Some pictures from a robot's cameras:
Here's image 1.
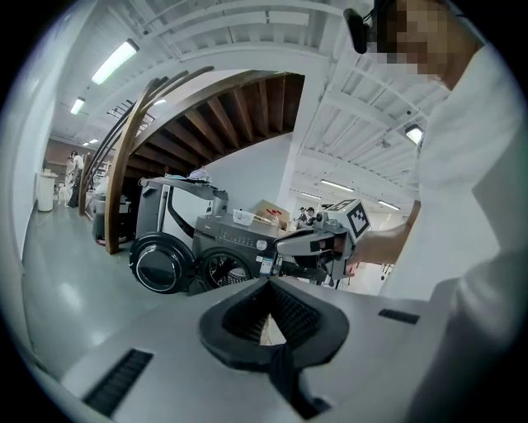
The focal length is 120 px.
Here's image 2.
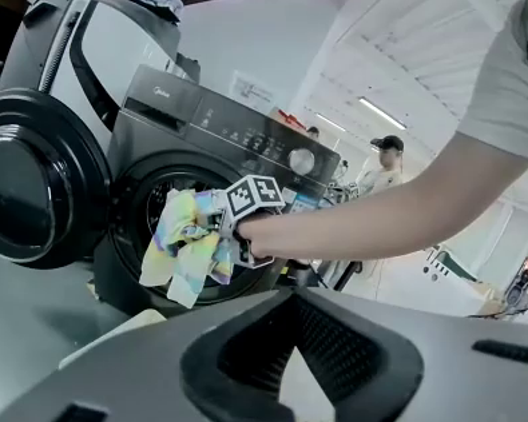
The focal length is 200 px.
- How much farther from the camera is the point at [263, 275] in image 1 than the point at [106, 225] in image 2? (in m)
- 0.27 meters
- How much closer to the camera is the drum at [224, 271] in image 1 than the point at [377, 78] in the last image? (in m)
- 1.09 meters
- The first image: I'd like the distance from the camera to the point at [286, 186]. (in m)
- around 2.50 meters
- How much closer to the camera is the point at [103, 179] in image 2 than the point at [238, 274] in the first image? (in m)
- 0.79 meters
